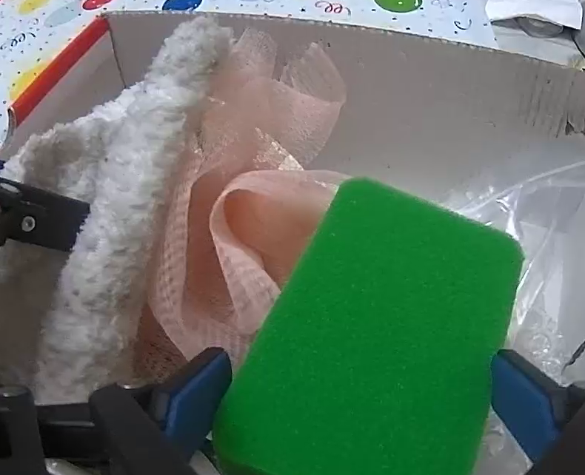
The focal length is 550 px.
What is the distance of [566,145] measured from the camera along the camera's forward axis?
24.6cm

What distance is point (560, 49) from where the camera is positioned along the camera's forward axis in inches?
15.96

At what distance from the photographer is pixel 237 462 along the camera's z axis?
0.120 metres

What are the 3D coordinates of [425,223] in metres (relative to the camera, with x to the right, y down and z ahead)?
(0.041, -0.004, 0.167)

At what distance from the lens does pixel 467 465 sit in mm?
122

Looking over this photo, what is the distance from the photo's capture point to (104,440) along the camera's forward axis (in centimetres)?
7.9

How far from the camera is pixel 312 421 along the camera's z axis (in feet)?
0.419

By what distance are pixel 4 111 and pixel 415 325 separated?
419 millimetres

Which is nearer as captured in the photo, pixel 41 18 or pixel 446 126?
pixel 446 126

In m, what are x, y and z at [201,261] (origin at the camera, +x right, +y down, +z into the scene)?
(-0.031, 0.008, 0.183)

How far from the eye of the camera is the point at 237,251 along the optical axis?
0.576ft

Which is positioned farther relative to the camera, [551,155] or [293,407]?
[551,155]

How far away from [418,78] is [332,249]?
13.3cm

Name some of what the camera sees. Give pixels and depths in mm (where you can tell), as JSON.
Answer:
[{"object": "green sponge", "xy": [375, 355], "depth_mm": 140}, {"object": "pink mesh", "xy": [256, 199]}]

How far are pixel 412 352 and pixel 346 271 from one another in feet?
0.098

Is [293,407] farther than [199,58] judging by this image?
No

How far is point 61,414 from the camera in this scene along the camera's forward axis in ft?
0.278

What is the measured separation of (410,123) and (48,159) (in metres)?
0.177
